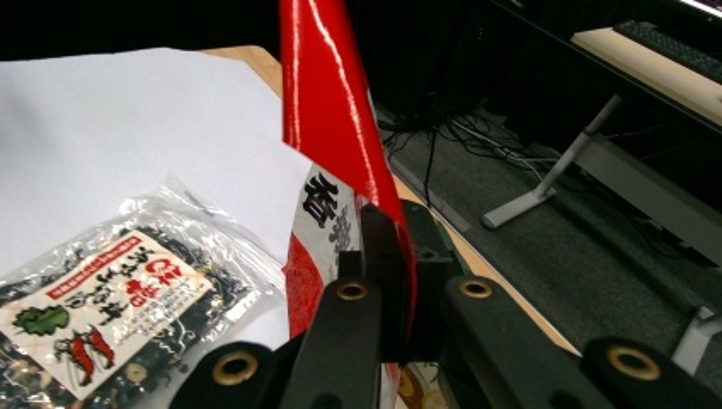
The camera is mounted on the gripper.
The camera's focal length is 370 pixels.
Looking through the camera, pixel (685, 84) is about 0.945 metres away.
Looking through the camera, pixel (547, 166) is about 1.963 metres away.
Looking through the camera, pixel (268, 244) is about 0.404 metres away.
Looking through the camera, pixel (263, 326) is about 0.341 metres away.
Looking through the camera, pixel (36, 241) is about 0.343 metres away.
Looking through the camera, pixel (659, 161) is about 1.557 metres away.
